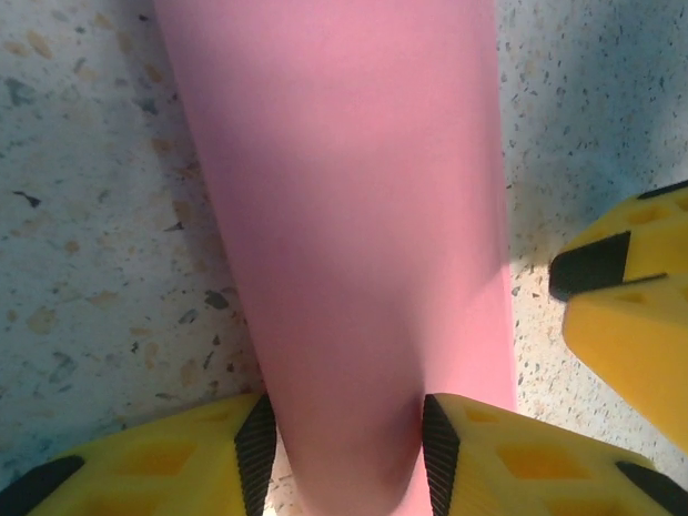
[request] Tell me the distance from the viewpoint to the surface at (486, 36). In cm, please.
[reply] 10.9cm
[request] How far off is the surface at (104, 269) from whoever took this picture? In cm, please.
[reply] 7.1cm
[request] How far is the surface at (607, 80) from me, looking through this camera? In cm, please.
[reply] 14.7cm
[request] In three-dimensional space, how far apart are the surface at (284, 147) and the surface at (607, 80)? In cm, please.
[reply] 13.0cm
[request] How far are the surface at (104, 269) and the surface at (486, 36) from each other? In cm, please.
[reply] 10.3cm
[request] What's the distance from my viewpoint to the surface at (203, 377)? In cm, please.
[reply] 8.5cm
